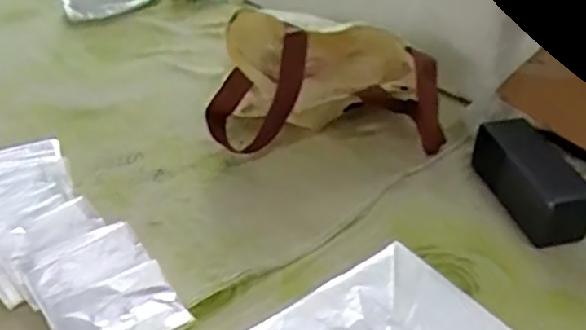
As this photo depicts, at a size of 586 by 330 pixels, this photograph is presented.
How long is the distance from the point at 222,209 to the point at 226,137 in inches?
4.30

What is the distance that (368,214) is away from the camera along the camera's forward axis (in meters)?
0.590

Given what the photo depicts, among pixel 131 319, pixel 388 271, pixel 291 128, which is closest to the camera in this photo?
pixel 131 319

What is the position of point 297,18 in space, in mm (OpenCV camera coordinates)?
(4, -154, 679)

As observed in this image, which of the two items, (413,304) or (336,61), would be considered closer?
(413,304)

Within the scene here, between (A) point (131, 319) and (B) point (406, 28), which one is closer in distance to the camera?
(A) point (131, 319)

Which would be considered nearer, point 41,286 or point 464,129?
point 41,286

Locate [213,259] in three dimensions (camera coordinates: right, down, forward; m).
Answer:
(-0.065, 0.078, 0.530)

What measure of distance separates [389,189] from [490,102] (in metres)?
0.168

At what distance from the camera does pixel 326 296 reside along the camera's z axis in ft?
1.668

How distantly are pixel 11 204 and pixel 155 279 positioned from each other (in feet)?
0.477

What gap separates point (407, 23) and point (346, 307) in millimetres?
396

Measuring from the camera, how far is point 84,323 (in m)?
0.457

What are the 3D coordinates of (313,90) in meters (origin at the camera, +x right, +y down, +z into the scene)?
(0.021, -0.077, 0.666)

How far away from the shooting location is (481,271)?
538 mm

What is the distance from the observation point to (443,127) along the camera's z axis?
2.304 feet

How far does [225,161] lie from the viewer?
0.658m

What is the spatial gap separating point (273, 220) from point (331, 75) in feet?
0.636

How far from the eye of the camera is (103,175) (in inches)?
25.67

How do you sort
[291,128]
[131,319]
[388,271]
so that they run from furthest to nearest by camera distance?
1. [291,128]
2. [388,271]
3. [131,319]

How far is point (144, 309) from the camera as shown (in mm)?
479

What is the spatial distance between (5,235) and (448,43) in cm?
49.8

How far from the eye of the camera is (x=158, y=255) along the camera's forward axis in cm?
52.8
